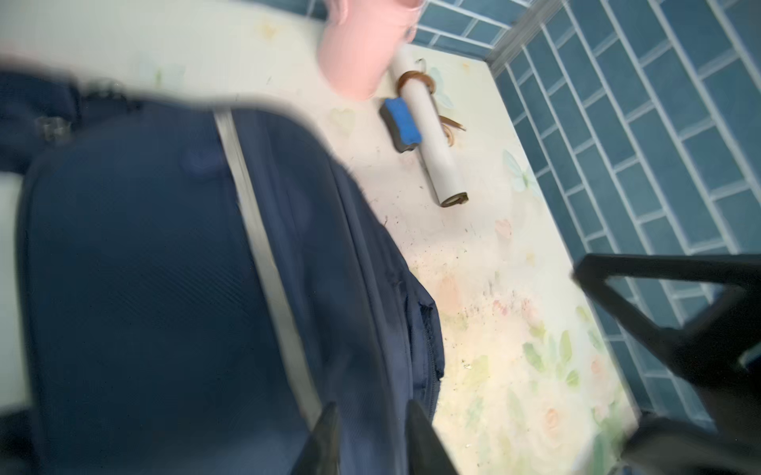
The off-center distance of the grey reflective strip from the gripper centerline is 6.5 centimeters to the left.
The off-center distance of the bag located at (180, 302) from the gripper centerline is 9.1 centimeters to the left.
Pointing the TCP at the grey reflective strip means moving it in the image up.
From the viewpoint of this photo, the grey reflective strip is 14.3 centimeters away.
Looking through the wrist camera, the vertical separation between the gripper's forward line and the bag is 1.2 centimeters up.
